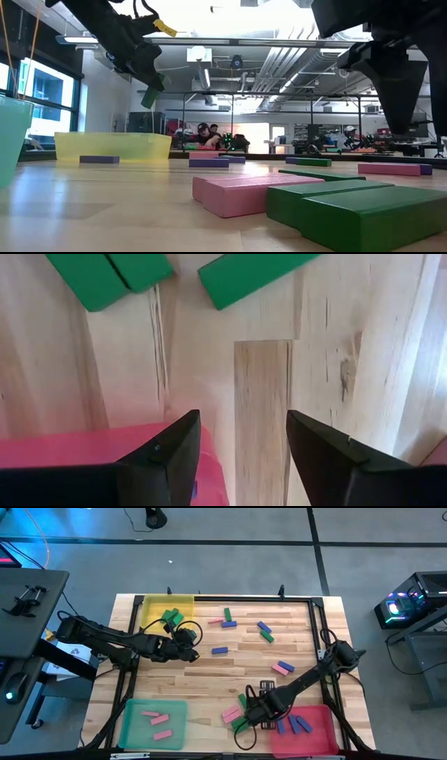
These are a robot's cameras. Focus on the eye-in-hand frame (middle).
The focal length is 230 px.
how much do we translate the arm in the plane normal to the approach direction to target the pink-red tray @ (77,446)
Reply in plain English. The move is 113 mm left and 40 mm down.
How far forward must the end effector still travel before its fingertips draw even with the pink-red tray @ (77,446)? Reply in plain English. Looks like 30 mm.
